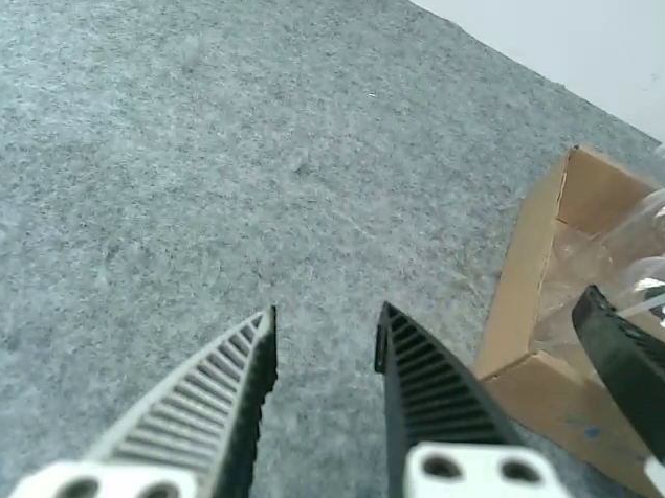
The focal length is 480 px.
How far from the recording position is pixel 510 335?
207 mm

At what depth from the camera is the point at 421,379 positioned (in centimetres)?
10.4

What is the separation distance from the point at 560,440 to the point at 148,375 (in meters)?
0.180

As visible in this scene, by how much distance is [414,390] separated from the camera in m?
0.101

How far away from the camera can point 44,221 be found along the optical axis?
0.200 metres

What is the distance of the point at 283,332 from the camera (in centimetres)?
21.0

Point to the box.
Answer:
(537, 301)

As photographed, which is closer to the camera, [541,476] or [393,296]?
[541,476]

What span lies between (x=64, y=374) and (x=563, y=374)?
0.618 ft

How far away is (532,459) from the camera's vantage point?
0.077 metres

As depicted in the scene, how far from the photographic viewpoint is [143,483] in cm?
7.3

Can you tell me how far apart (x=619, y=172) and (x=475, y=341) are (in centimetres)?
13.7

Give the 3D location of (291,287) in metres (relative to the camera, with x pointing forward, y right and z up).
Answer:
(0.221, -0.019, -0.018)

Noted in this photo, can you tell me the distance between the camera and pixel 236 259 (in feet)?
0.718

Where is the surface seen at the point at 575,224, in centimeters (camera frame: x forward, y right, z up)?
(31.1, 15.8, 1.6)

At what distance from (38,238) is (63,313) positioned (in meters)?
0.036

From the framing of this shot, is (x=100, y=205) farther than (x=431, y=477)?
Yes
